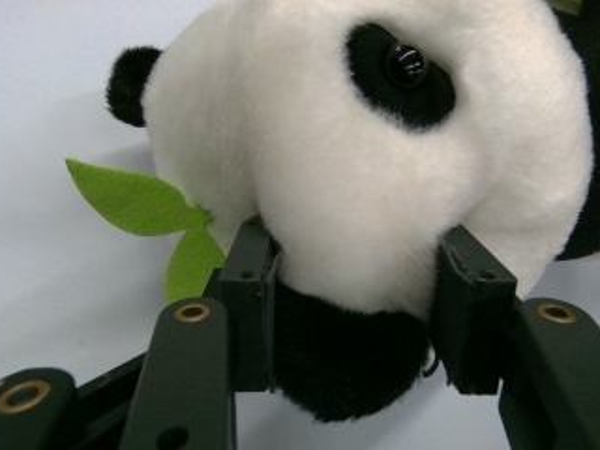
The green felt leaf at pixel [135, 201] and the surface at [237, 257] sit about 4 centimeters from each other.
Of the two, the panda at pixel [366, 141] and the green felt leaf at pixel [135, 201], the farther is the green felt leaf.
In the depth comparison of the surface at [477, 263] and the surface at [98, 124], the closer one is the surface at [477, 263].
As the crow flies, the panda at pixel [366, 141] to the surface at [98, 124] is 14 centimeters.
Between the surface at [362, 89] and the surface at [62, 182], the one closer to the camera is the surface at [362, 89].
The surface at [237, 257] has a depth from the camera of 8 centimeters.
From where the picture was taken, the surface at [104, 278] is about 14 centimeters away.
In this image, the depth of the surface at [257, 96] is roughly 8 centimeters.
